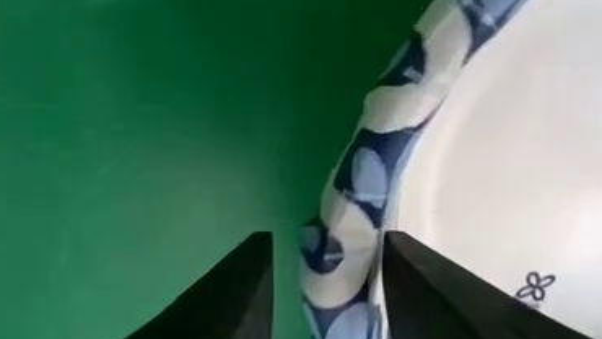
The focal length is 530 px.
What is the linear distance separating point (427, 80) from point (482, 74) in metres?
0.04

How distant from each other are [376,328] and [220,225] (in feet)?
0.18

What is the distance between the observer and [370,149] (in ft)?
0.31

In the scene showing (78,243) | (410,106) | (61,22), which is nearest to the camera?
(410,106)

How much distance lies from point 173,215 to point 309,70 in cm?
5.2

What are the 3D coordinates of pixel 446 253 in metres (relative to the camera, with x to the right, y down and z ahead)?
(0.038, 0.022, 0.141)

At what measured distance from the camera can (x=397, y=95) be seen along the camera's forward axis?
0.09 metres

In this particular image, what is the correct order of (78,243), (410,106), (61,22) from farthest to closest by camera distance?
1. (78,243)
2. (61,22)
3. (410,106)

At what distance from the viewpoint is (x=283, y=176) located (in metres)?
0.14

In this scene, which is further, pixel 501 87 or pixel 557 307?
pixel 557 307

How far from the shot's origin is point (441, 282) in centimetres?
8.2

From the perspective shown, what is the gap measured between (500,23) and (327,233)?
4.7 centimetres

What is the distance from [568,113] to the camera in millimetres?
131

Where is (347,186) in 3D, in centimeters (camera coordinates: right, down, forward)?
(0.8, 0.3, 9.6)

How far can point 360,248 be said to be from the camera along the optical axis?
0.325 ft

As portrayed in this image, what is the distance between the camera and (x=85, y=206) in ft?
0.44

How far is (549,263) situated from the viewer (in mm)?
152

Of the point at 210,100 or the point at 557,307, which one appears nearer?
the point at 210,100

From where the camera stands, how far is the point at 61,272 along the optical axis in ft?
0.46

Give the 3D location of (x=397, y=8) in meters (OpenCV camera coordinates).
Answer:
(0.023, -0.038, 0.126)

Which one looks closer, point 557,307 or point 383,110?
point 383,110

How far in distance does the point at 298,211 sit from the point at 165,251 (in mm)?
38

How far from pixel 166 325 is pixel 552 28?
101mm
